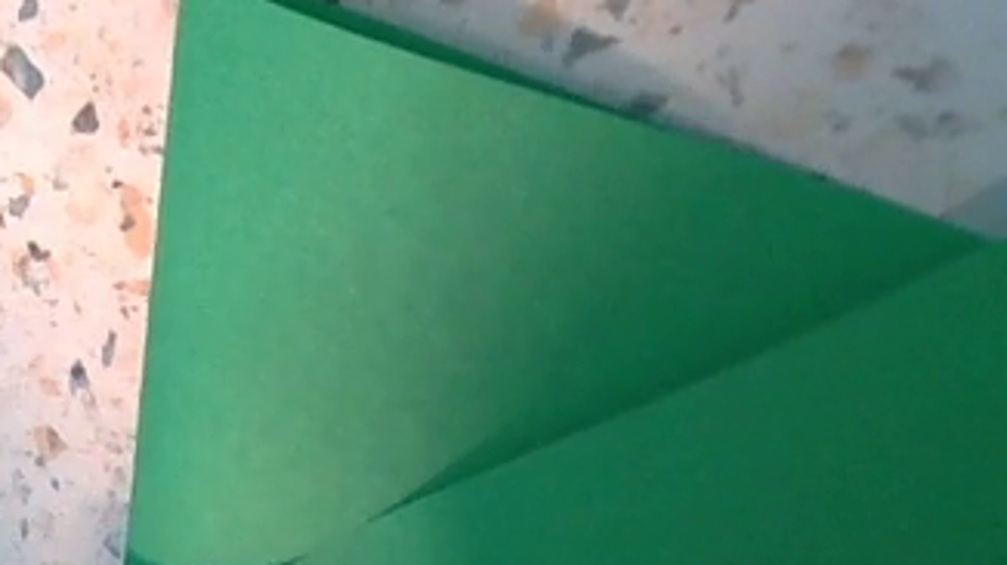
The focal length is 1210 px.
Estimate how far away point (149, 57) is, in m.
0.089
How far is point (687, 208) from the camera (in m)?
0.069
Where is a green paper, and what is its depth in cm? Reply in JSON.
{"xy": [433, 263], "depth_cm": 7.9}
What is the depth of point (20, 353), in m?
0.108
